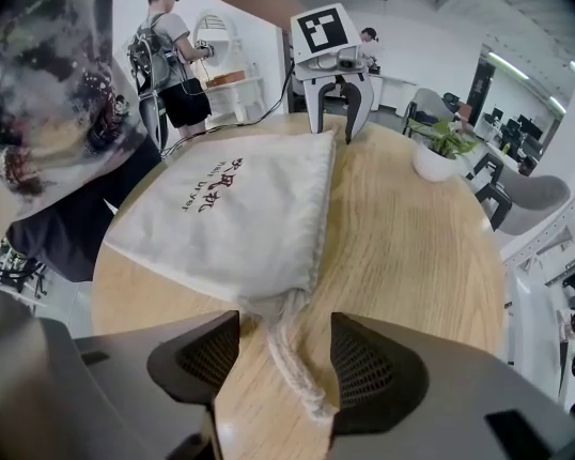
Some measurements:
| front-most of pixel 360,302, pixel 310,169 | Pixel 360,302. |
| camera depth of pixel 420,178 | 18.8 cm. |
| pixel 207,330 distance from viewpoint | 6.4 cm. |
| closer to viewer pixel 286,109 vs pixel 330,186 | Pixel 330,186. |
